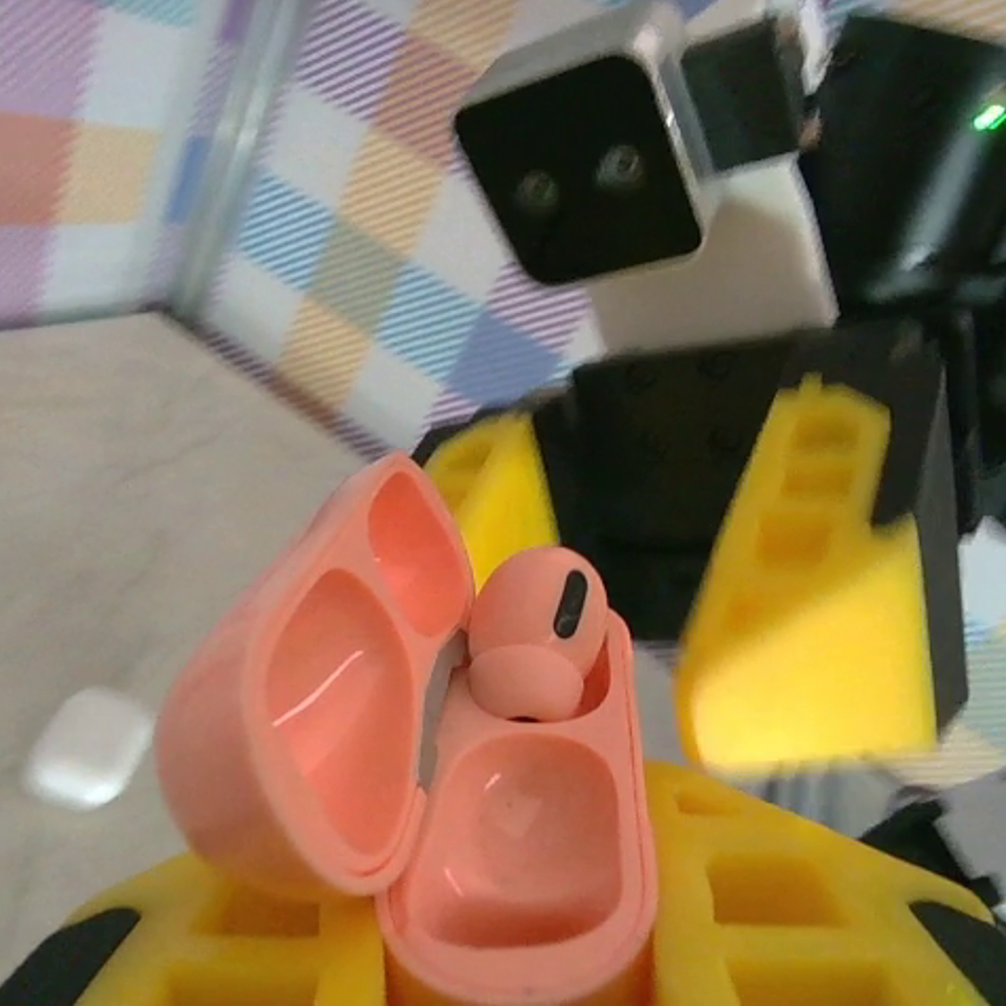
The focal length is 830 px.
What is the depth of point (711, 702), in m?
0.103
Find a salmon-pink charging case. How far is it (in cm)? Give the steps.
Location: (508, 873)
Edges: (236, 605), (652, 921)
Apparent size = √((652 − 236)² + (921 − 605)²) = 522 px
Real size ≈ 3.9 cm
Depth = focal length × real size ÷ apparent size = 830 × 3.9 ÷ 522 = 6.2 cm
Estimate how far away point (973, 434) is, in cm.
15.5
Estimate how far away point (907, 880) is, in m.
0.064
